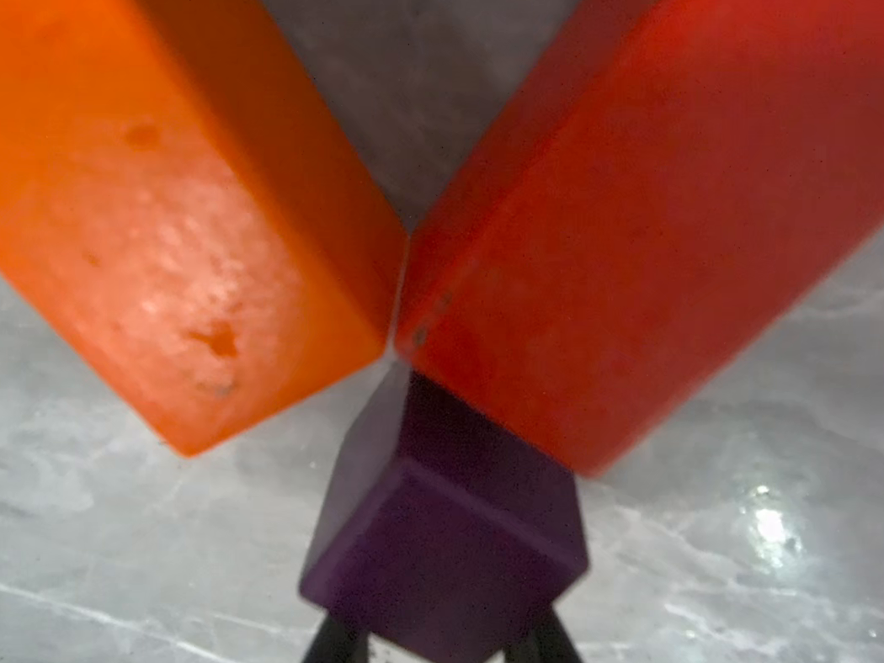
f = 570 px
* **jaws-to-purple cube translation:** 0.4cm right, 2.8cm up and 1.2cm back
